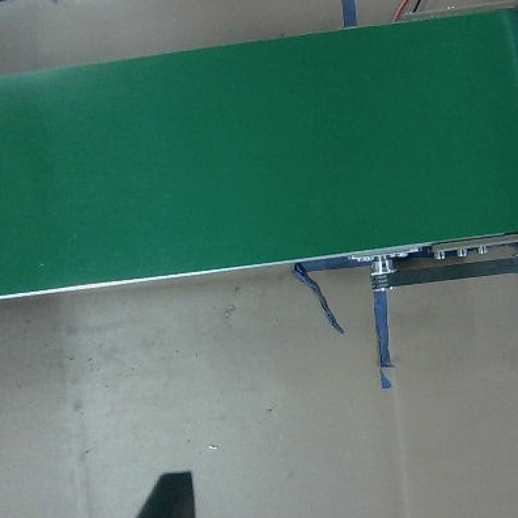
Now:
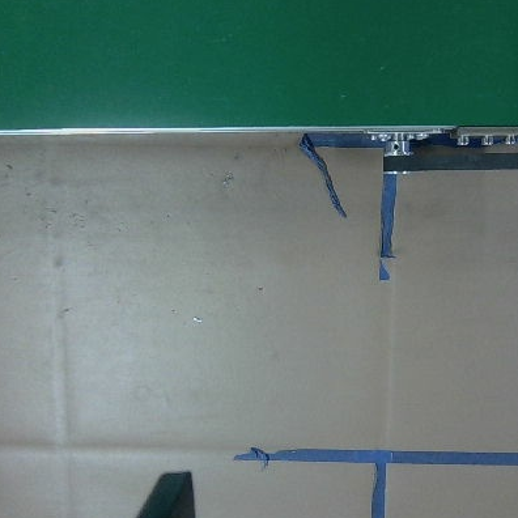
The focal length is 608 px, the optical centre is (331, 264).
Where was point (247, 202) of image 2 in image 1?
[250, 329]
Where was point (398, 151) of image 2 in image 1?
[383, 269]
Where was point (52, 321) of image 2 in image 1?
[74, 464]
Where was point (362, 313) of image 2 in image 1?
[370, 423]
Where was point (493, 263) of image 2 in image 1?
[488, 361]
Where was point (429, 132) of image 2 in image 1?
[408, 251]
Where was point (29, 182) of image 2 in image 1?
[47, 333]
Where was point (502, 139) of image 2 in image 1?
[475, 250]
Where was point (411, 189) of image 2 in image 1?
[400, 300]
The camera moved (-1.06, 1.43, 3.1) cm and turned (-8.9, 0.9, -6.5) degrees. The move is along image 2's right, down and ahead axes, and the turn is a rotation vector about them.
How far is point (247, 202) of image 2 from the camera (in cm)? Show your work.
In image 1: (250, 329)
Lens distortion: small
With the camera's turn undone = (250, 329) rotated by (8.9, -0.9, 6.5) degrees = (239, 224)
Shift in y = 224 - 202 = 22 px
Pixels from centre = 224 - 264 = -40 px
Depth = (focal length · move down - pixels from centre · move ahead) / shift = (608 · 1.43 - (-40) · 3.1) / 22 = (869.44 - (-124)) / 22 = 993.44 / 22 = 45.2 cm
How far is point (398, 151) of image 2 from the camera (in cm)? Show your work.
In image 1: (383, 269)
Lens distortion: small
With the camera's turn undone = (383, 269) rotated by (8.9, -0.9, 6.5) degrees = (378, 180)
Shift in y = 180 - 151 = 29 px
Pixels from centre = 180 - 264 = -84 px
Depth = (focal length · move down - pixels from centre · move ahead) / shift = (608 · 1.43 - (-84) · 3.1) / 29 = (869.44 - (-260.4)) / 29 = 1129.84 / 29 = 39.0 cm
